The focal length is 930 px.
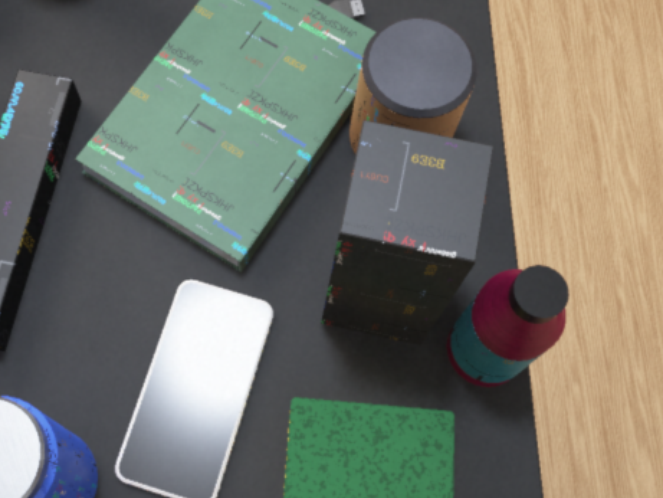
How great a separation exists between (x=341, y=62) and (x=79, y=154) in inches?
8.04

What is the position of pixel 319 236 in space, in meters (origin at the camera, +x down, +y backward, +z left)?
(-0.009, -0.672, 0.009)

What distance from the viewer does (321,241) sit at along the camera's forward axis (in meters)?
0.671

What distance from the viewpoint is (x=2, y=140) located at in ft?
2.107

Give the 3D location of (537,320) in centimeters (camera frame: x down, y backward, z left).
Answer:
(3.9, -51.8, -11.2)

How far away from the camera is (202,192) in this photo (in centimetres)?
65.0

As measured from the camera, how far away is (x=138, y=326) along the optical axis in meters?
0.643

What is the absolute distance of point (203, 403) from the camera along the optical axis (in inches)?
24.44

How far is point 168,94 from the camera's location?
0.673 metres

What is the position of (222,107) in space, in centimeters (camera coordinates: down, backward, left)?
(-10.4, -67.3, 8.0)

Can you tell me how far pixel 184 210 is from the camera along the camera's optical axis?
645 mm

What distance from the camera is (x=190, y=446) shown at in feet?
2.005

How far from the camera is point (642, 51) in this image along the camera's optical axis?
1.710m
